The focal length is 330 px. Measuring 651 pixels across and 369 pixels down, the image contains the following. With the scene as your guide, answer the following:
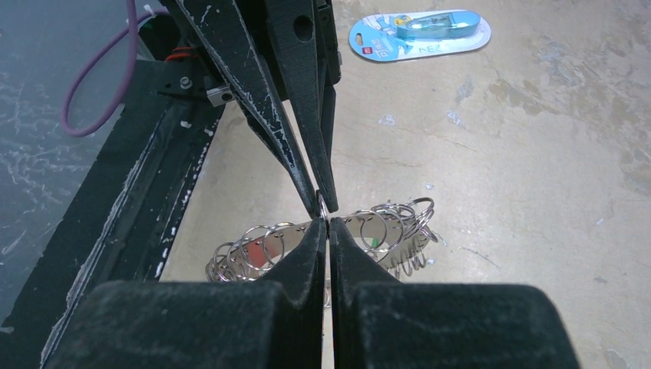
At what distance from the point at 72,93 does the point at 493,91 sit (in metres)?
0.471

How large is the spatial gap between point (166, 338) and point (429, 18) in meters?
0.441

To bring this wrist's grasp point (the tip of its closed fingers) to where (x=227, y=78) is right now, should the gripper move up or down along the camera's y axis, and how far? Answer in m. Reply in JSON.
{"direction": "up", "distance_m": 0.060}

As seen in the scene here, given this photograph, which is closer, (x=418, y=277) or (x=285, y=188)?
(x=418, y=277)

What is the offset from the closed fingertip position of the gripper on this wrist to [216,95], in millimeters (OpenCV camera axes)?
(-64, -69, 40)

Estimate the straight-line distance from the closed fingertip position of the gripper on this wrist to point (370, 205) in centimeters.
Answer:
16.4

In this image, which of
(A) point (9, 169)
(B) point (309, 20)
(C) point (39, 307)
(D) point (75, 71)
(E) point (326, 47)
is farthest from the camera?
(D) point (75, 71)

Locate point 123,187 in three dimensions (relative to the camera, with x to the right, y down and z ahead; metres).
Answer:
(-0.203, -0.002, 0.321)

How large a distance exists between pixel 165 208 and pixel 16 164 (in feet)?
0.570

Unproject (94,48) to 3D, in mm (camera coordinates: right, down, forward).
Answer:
(-294, -175, 409)

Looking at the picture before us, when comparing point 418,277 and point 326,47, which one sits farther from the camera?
point 418,277

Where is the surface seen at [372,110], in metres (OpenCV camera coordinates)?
(0.044, -0.085, 0.356)

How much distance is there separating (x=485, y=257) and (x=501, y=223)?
0.119ft

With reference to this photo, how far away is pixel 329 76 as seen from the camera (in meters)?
0.187

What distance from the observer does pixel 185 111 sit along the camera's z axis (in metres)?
0.364

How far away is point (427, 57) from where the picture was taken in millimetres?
385

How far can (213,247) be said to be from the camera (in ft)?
0.983

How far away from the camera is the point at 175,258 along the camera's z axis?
0.297m

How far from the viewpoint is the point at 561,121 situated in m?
0.338

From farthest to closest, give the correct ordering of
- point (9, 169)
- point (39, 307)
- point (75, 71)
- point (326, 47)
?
point (75, 71), point (9, 169), point (39, 307), point (326, 47)

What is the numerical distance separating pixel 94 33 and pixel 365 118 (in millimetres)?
368

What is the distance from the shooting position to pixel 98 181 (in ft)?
1.069

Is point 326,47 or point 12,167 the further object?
point 12,167

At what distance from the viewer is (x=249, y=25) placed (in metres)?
0.132

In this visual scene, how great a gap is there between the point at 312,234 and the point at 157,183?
26.6cm

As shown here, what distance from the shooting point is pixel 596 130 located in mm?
332

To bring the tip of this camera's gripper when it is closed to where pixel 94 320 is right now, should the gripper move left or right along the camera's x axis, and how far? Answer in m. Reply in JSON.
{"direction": "left", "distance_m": 0.021}
